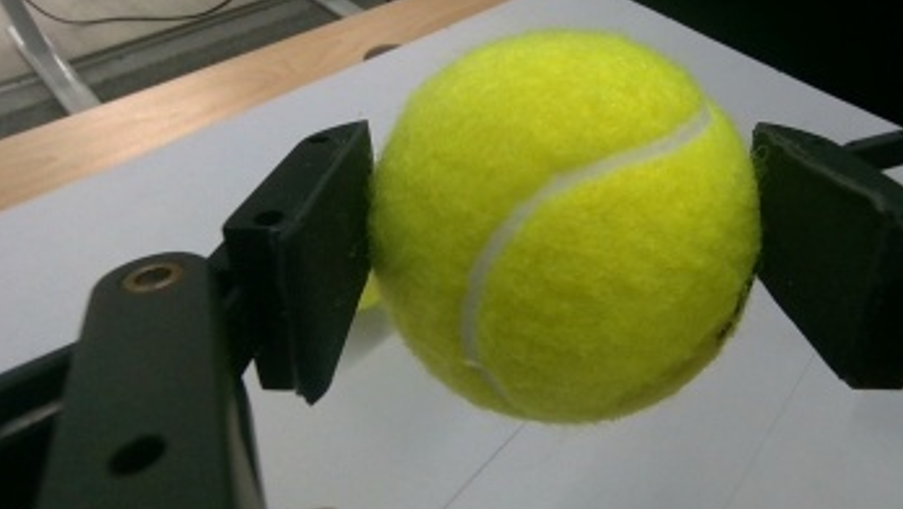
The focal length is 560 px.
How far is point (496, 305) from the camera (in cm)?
8.2
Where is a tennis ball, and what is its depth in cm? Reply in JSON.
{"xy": [566, 219], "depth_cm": 7.7}
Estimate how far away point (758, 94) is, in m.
0.503
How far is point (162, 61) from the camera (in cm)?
151.8
